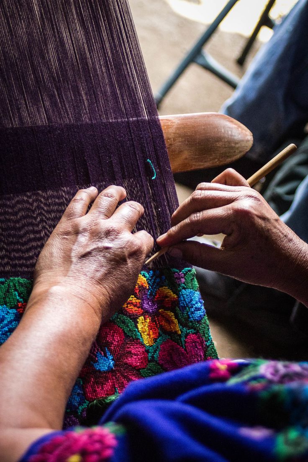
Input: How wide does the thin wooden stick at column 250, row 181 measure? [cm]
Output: 0.6
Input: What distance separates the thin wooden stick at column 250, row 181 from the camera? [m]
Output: 0.420
